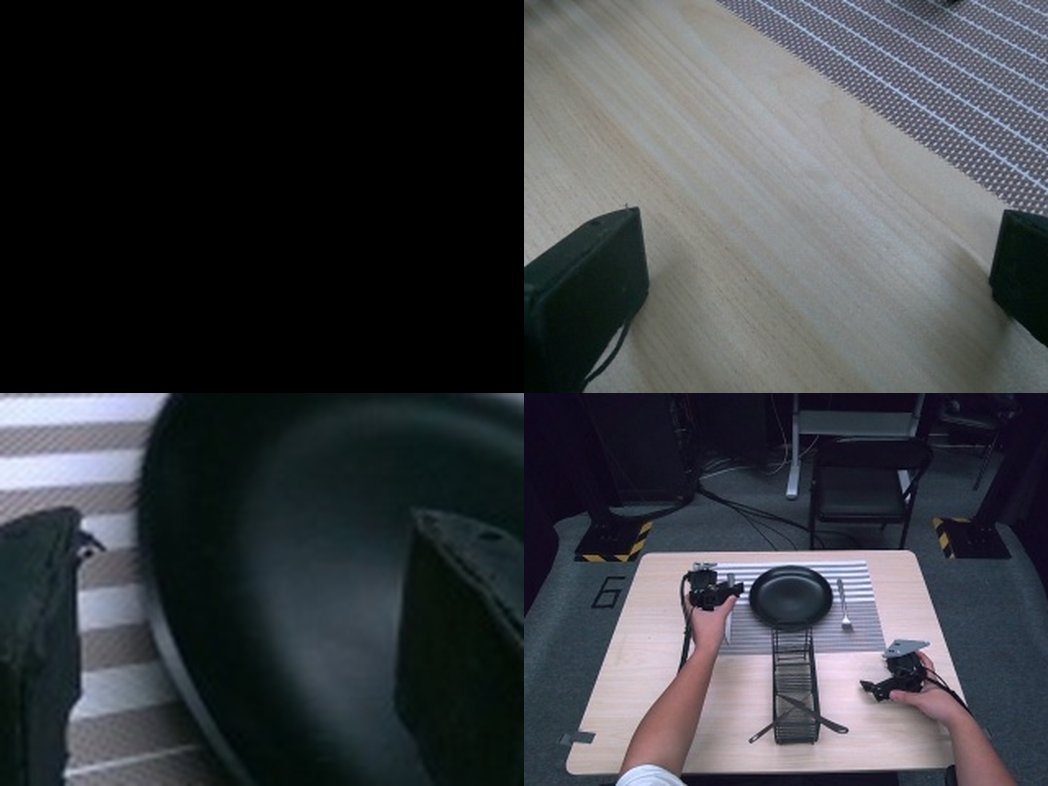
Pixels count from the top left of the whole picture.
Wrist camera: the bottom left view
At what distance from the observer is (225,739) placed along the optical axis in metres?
0.181

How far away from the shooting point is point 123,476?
24.3cm

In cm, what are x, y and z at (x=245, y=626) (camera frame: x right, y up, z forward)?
(-0.5, -0.9, 21.8)

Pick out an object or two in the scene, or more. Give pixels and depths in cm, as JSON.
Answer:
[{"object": "black plate", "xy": [444, 460], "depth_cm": 27.8}]

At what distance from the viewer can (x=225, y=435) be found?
0.793 ft

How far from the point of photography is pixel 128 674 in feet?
0.687

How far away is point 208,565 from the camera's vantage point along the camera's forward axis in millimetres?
220

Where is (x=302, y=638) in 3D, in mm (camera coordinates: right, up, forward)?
(9, -12, 225)

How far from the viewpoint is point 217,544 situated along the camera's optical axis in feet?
0.740

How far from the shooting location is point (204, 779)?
0.202m

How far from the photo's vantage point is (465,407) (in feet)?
0.949
